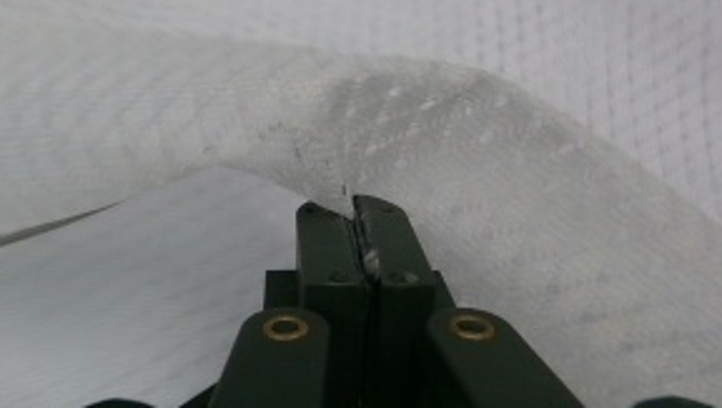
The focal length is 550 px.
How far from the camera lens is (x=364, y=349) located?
81 mm

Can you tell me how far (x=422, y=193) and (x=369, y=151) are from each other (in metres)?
0.02

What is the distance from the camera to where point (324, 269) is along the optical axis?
0.271 ft

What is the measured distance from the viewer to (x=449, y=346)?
6.9 cm

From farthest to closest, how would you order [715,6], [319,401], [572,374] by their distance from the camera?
[715,6], [572,374], [319,401]

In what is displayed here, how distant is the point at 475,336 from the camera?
7.2 cm

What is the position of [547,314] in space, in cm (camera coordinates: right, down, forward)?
(4.6, 2.7, 13.8)

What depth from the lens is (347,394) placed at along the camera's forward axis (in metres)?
0.08

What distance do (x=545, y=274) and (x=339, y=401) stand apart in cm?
8.1

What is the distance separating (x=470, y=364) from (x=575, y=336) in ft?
0.26

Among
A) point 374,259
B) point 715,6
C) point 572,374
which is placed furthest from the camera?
point 715,6

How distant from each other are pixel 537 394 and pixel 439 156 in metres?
0.11

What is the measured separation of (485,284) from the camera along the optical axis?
14.4 centimetres

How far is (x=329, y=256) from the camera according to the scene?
87 millimetres

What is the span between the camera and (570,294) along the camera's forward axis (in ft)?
0.46

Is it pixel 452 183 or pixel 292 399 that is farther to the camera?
pixel 452 183

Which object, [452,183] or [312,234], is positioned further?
[452,183]

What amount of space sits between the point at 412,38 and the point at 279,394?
16.0cm

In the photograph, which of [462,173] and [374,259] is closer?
[374,259]

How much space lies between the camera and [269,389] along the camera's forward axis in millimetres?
59

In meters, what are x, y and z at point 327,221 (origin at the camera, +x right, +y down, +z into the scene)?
(-0.007, 0.003, 0.103)

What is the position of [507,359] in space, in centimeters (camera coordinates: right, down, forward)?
(1.8, 1.9, 6.8)

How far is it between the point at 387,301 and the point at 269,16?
0.15 metres
